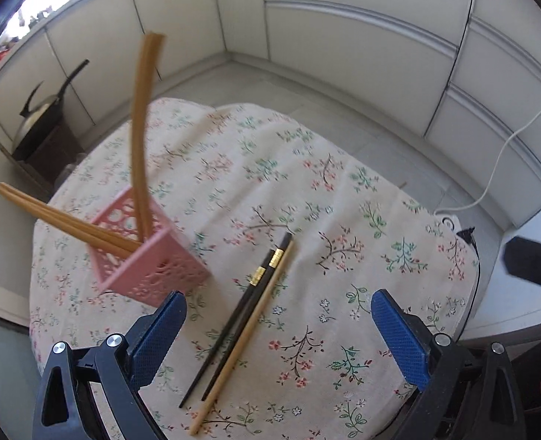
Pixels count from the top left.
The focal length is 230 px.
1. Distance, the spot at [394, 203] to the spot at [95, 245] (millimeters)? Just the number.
319
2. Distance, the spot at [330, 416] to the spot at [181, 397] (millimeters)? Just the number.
149
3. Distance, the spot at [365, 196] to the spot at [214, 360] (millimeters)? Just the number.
248
